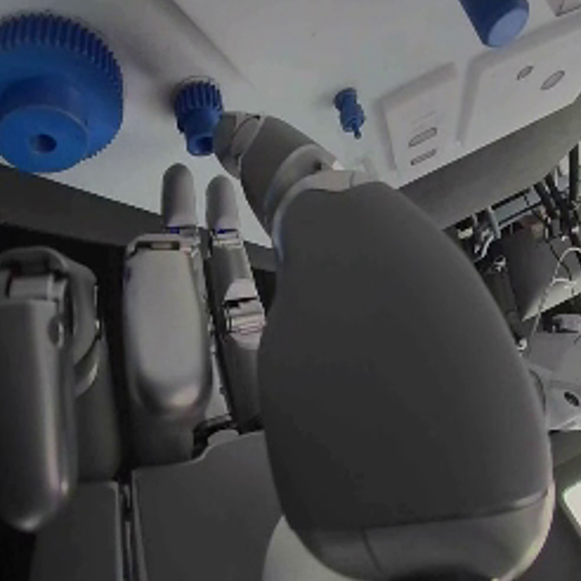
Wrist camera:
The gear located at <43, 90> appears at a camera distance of 0.071 metres.
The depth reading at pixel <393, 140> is 0.200 metres.
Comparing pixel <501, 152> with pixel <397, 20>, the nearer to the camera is pixel <397, 20>.
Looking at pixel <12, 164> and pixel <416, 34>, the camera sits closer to pixel <12, 164>.
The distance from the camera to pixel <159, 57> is 0.094 metres.
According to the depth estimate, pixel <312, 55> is 0.109 metres from the camera.
